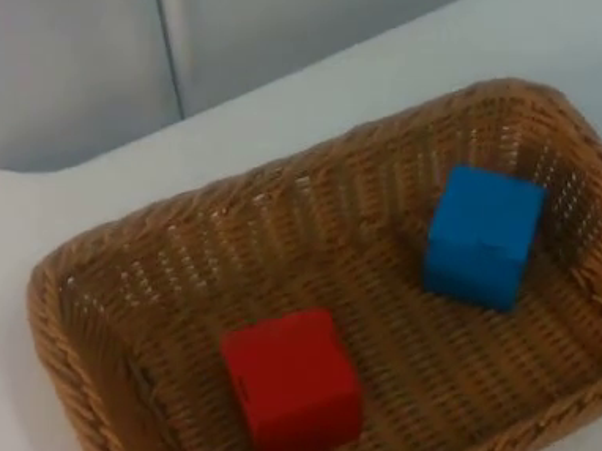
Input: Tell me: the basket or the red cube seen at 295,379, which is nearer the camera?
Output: The red cube
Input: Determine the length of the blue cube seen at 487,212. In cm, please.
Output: About 6.8 cm
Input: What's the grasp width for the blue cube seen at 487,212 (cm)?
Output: About 4.9 cm
